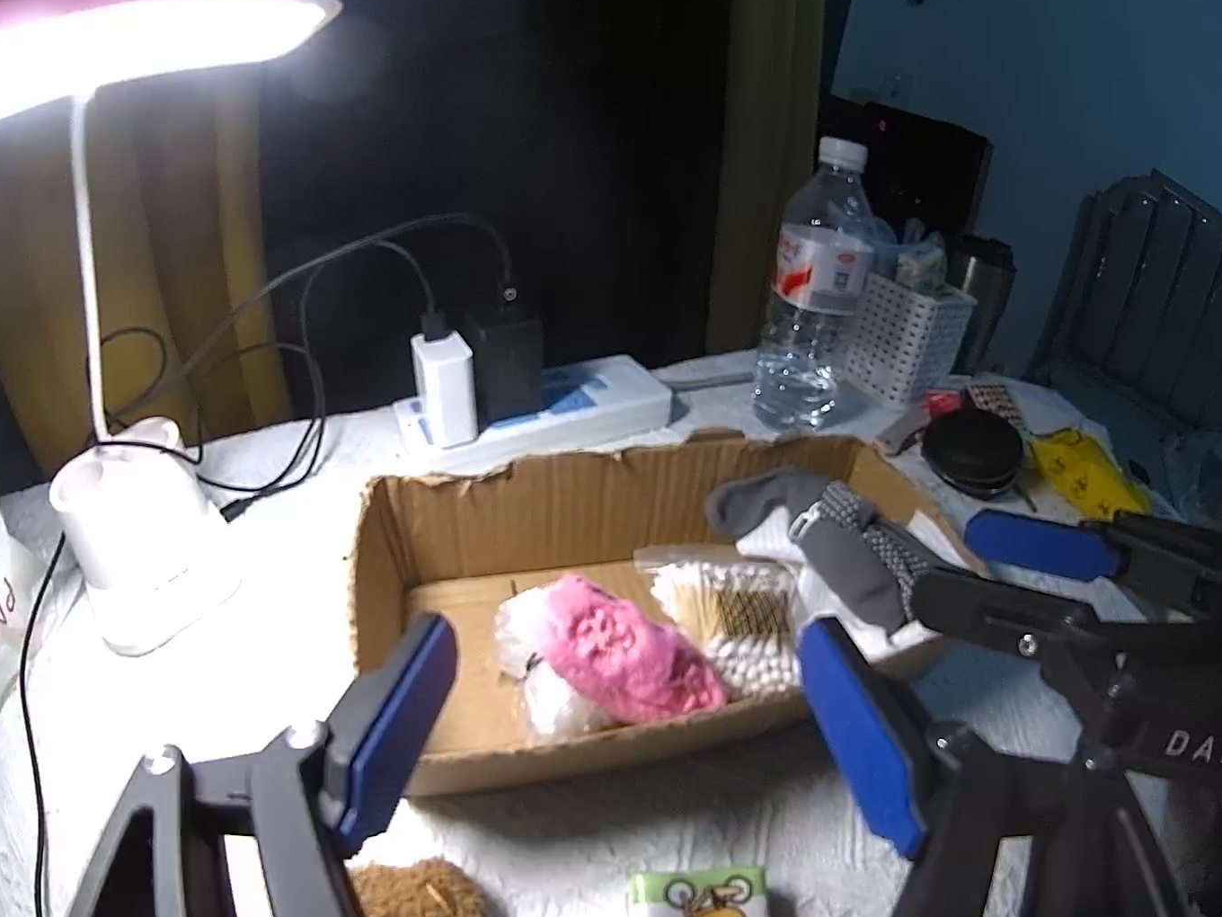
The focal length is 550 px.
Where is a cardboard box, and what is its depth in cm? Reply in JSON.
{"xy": [439, 544], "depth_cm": 25.0}
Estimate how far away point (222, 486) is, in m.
0.272
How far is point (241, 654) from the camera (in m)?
0.212
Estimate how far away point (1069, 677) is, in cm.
9.3
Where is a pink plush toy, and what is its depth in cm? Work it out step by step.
Position in the image: (639, 670)
Edges: (601, 707), (650, 622)
Size in the image = sqrt((650 - 601)**2 + (707 - 622)**2) = 98 px
True size ~ 3.3 cm
Distance from the camera = focal length * true size / size in the image = 550 * 3.3 / 98 = 18.5 cm
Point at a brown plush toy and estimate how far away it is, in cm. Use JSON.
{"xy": [425, 913], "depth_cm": 12.4}
